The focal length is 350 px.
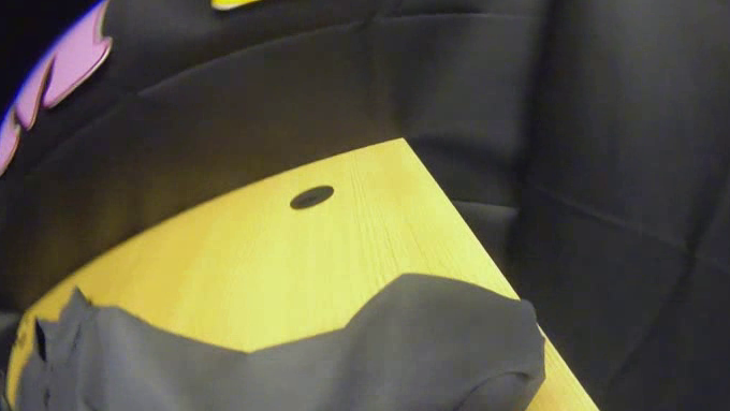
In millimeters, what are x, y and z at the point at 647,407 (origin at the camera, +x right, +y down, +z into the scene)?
(376, 308, 272)

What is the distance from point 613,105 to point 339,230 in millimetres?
322

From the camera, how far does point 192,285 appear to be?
30.5cm

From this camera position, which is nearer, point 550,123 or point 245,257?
point 245,257

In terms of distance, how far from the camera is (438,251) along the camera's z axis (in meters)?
0.244

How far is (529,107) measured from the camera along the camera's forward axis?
1.382 ft

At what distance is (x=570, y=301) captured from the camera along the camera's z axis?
1.292 feet

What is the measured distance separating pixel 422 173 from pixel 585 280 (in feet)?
0.861

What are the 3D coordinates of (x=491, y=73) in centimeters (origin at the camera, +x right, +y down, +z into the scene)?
(15.4, -21.4, 42.3)

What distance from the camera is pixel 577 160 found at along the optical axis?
351 mm

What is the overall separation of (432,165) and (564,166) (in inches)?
8.02

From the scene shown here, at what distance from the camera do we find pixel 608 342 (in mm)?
341

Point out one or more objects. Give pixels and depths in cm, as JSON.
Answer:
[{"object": "light wooden table", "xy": [288, 255], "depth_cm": 29.7}]

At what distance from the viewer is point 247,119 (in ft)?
1.490

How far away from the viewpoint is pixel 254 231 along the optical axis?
1.191ft

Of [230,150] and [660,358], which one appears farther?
[230,150]

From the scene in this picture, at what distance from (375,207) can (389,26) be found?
11.08 inches

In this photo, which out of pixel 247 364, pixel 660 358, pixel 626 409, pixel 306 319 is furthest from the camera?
pixel 626 409
